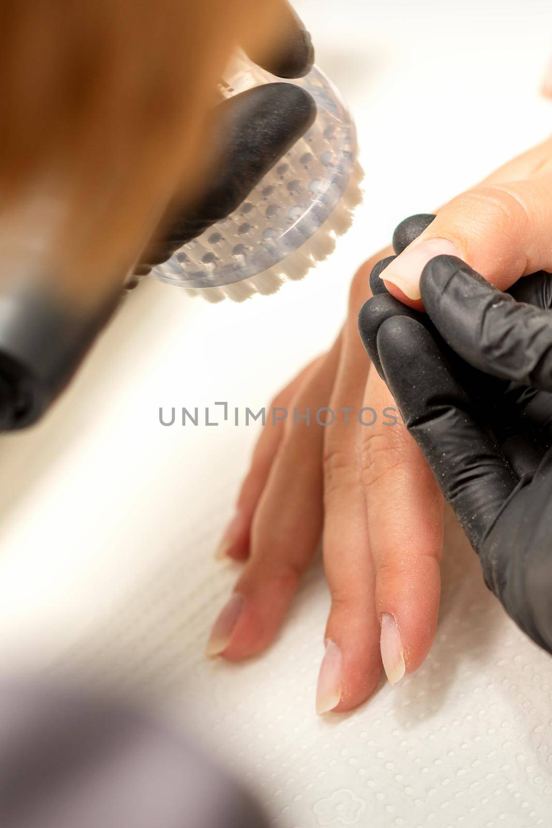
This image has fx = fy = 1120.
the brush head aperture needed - 0.058 m
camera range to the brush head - 0.272 m
